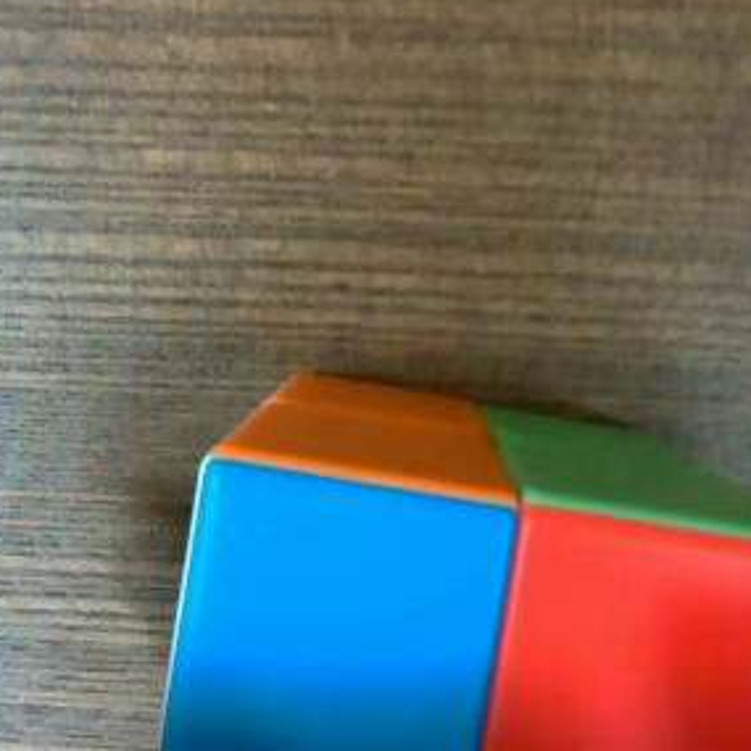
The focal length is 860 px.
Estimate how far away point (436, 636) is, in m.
0.067
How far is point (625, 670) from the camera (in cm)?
6.7
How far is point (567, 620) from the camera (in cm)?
6.7
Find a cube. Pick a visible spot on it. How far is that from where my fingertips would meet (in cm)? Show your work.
Where the fingertips would meet: at (393, 587), depth ~ 9.5 cm
Cube: at (354, 512), depth ~ 6.7 cm
Forward = object depth - fingertip depth = 6.7 - 9.5 = -2.8 cm
Right of the fingertips ~ -0.3 cm
Down from the fingertips ~ -1.6 cm
Straight-line distance = sqrt(forward**2 + right**2 + down**2) = sqrt((-2.8)**2 + (-0.3)**2 + (-1.6)**2) = 3.2 cm
